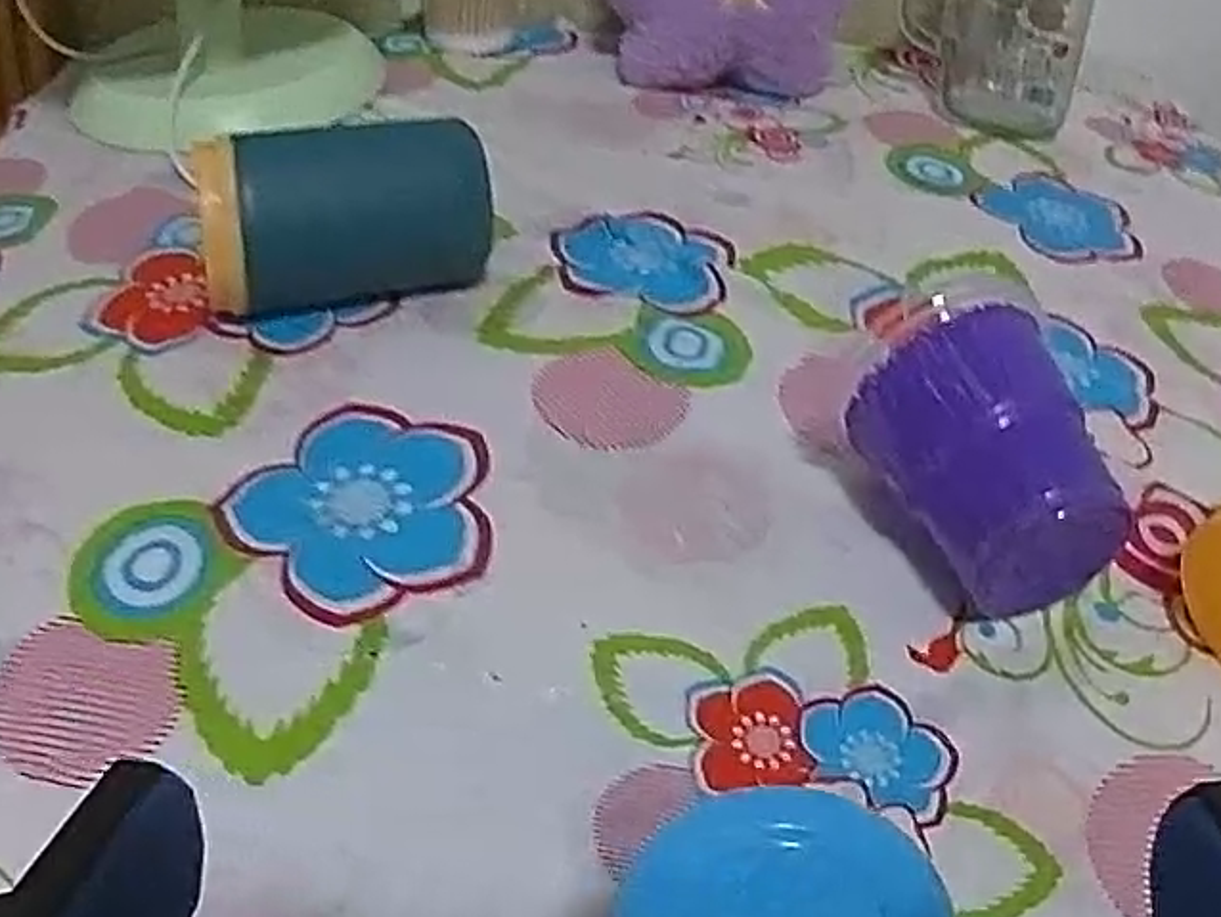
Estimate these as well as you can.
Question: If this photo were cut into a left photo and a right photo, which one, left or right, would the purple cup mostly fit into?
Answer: right

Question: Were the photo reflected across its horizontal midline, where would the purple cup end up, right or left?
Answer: right

